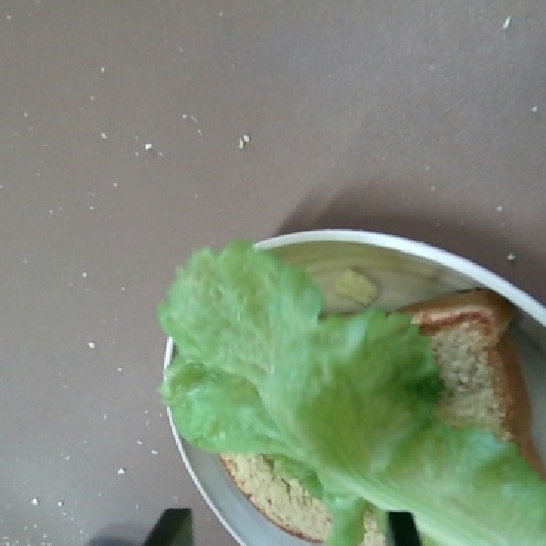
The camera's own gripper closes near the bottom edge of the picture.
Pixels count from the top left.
left or right from the fingertips to the leaf located at (355,404): Right.
Image vertical correction to aim the jaws at the leaf located at (355,404): Up.
